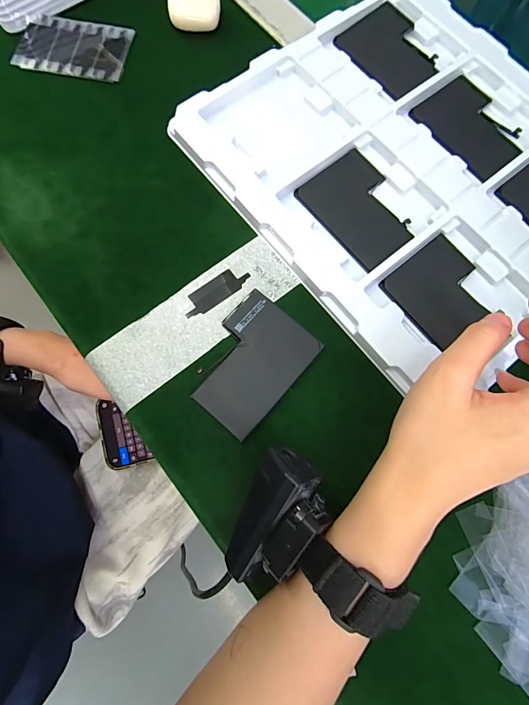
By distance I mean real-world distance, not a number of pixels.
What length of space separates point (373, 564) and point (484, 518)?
114 millimetres

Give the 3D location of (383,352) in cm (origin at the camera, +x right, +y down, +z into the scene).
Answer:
(8.5, 0.0, 24.3)

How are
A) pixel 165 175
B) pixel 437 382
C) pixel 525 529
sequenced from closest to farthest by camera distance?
pixel 437 382 → pixel 525 529 → pixel 165 175

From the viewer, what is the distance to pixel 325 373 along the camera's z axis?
0.25 metres

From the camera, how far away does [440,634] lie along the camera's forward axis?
0.685ft

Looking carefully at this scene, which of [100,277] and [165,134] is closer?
[100,277]

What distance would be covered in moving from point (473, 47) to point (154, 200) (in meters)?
0.33

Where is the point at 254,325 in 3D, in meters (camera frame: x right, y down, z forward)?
(-0.007, -0.020, 0.251)

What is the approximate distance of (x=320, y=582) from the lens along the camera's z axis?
0.17m

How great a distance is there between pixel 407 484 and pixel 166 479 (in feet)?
0.91

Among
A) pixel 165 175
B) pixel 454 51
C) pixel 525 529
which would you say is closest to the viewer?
pixel 525 529

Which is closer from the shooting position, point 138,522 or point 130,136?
point 130,136

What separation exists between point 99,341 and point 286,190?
0.19 meters

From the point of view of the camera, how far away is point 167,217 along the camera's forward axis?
0.28 m

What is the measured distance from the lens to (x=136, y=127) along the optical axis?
301 mm

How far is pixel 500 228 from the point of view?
0.883 ft

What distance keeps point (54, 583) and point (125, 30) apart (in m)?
0.50

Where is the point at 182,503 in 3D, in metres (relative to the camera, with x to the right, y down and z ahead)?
(-0.090, 0.167, 0.376)

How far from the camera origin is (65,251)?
10.55 inches

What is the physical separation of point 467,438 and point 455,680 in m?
0.17

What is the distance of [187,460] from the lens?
0.23 meters

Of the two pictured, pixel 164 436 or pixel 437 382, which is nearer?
pixel 437 382

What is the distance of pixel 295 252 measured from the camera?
259mm
